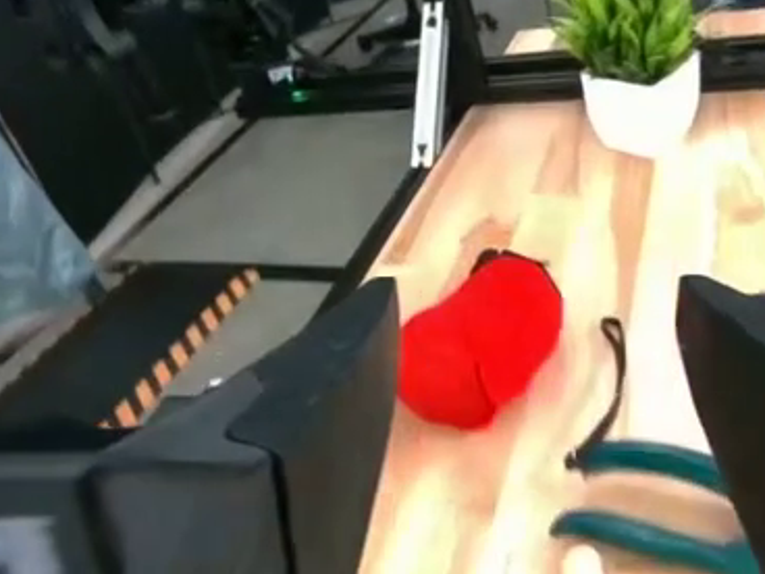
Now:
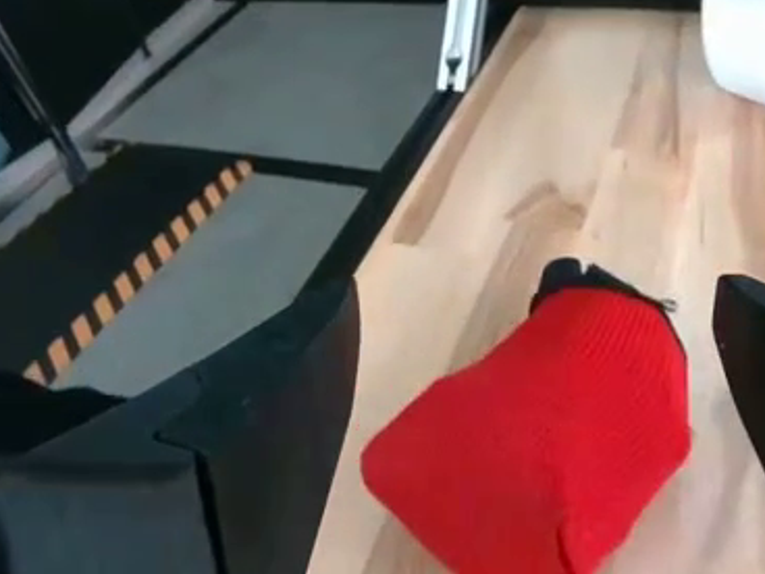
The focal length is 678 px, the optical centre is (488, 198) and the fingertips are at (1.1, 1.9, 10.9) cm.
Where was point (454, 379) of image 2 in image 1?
[425, 316]
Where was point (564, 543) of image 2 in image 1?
[486, 394]
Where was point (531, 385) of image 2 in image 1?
[467, 310]
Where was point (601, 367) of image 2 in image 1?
[506, 297]
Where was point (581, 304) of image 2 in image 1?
[497, 267]
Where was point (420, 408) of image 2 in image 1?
[407, 331]
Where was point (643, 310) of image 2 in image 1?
[532, 268]
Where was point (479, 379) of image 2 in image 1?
[440, 313]
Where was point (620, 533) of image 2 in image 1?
[517, 388]
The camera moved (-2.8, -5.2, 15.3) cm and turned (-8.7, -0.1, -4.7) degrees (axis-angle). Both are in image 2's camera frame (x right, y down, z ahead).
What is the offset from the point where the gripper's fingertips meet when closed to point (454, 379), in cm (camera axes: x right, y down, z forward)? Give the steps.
In image 1: (425, 316)
Lens distortion: small
Without the rotation = (425, 316) rotated by (8.7, 0.1, 4.7) degrees = (422, 207)
Disparity in y = 207 − 379 = -172 px
Pixels from centre = 207 − 198 = 9 px
Depth = (focal length × move down − pixels from centre × move ahead) / disparity = (678 × (-5.2) − 9 × 15.3) / (-172) = (-3525.6 − 137.7) / (-172) = -3663.3 / (-172) = 21.3 cm
Right of the camera = (x − centre x) × depth / focal length = (454 − 488) × 21.3 / 678 = -1.1 cm
Down from the camera = (y − centre y) × depth / focal length = (379 − 198) × 21.3 / 678 = 5.7 cm
From the fingertips = (right, down, depth) − fingertips = (-1.1, 5.7, 21.3) − (1.1, 1.9, 10.9) = (-2.2, 3.8, 10.4) cm
If I closed now, would that point be between the fingertips? no
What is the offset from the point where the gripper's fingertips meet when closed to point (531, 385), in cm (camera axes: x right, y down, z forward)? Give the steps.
In image 1: (467, 310)
Lens distortion: small
Without the rotation = (467, 310) rotated by (8.7, 0.1, 4.7) degrees = (464, 204)
Disparity in y = 204 − 385 = -181 px
Pixels from centre = 204 − 198 = 6 px
Depth = (focal length × move down − pixels from centre × move ahead) / disparity = (678 × (-5.2) − 6 × 15.3) / (-181) = (-3525.6 − 91.8) / (-181) = -3617.4 / (-181) = 20.0 cm
Right of the camera = (x − centre x) × depth / focal length = (531 − 488) × 20.0 / 678 = 1.3 cm
Down from the camera = (y − centre y) × depth / focal length = (385 − 198) × 20.0 / 678 = 5.5 cm
From the fingertips = (right, down, depth) − fingertips = (1.3, 5.5, 20.0) − (1.1, 1.9, 10.9) = (0.2, 3.6, 9.1) cm
If I closed now, would that point be between the fingertips? no
